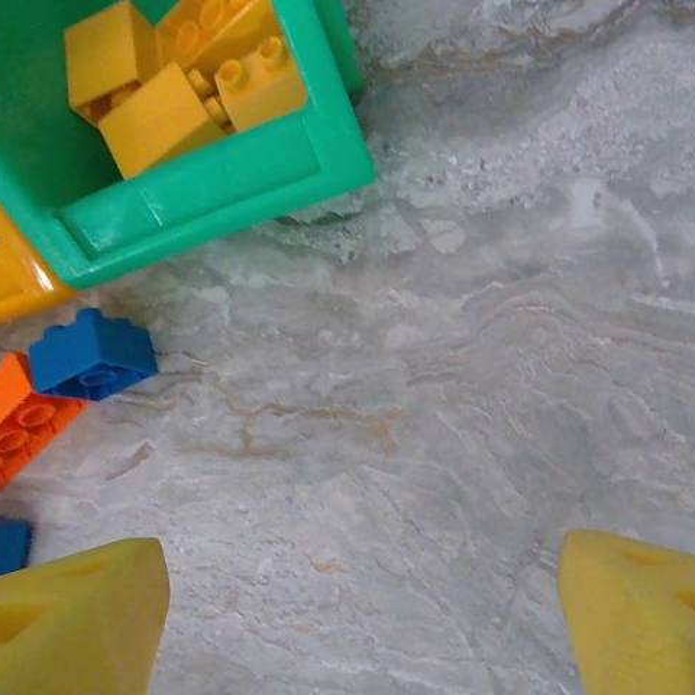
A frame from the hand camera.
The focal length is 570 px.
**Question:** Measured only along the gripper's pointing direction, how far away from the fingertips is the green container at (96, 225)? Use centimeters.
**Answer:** It's 12.2 centimeters.

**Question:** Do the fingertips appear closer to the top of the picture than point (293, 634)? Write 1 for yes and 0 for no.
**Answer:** 1.

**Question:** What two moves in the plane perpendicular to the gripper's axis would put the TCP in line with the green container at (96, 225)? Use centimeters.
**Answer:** In the end effector's frame, pointing the fingers straight at the green container at (96, 225) calls for a shift of 8.9 centimeters left and 2.8 centimeters up.

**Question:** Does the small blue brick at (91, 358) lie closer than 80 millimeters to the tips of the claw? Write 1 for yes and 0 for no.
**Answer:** 0

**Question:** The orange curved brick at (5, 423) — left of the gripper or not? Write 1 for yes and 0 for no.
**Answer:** 1

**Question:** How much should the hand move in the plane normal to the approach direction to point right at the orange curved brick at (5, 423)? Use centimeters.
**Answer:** It's 13.2 centimeters left and 4.3 centimeters down in the gripper's frame.

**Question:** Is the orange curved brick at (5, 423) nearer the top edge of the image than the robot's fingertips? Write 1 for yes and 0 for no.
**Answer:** 1.

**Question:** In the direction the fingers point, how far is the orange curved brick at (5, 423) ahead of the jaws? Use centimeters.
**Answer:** 10.9 centimeters.

